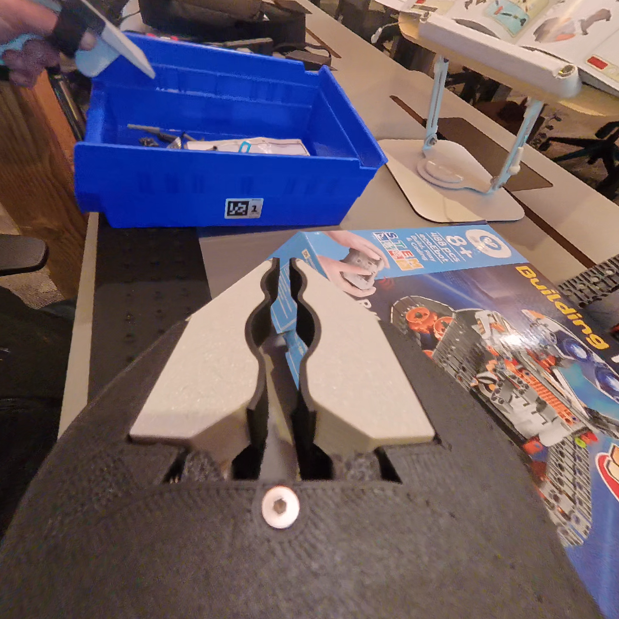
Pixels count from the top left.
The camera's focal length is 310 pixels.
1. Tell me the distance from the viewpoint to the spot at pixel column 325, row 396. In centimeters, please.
~7.4 cm
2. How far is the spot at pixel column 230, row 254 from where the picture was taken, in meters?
~0.344 m
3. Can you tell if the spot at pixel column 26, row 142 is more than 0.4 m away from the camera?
yep
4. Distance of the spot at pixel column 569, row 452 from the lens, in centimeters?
~19.0 cm
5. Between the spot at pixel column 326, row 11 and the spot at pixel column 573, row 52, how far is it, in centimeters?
~539.8 cm
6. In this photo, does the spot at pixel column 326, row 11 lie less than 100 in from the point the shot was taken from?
nope
